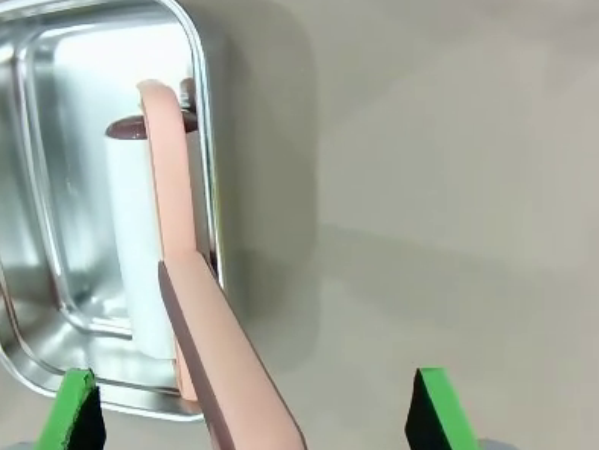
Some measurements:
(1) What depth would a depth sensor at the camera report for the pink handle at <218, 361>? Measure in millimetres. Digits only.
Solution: 136
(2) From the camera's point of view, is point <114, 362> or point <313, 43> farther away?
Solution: point <114, 362>
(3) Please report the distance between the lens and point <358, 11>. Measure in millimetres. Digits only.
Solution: 210
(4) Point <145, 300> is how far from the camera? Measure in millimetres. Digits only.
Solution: 224
